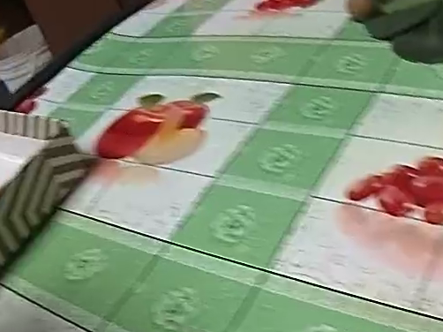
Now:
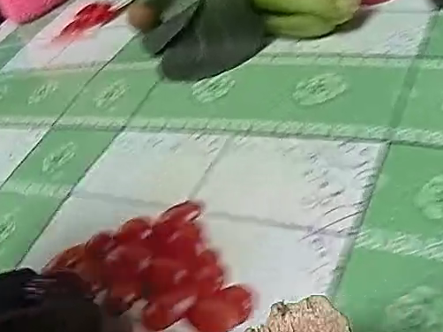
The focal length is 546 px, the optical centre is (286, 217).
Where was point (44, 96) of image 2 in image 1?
[271, 58]
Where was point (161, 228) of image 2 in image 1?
out of view
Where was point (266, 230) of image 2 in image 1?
out of view
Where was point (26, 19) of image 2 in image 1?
out of view
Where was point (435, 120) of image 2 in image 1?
out of view
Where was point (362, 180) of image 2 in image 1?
out of view
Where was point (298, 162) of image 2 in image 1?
out of view
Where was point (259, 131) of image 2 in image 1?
out of view
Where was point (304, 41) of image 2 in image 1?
out of view
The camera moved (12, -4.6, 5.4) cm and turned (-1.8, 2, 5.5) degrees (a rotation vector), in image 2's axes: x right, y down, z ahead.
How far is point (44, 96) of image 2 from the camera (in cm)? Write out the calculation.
Match in image 1: (271, 58)
Lens distortion: too large to triangulate
Depth ≈ 32.3 cm
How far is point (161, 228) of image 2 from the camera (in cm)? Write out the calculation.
Match in image 1: out of view, so can't triangulate
Depth ≈ 20.8 cm
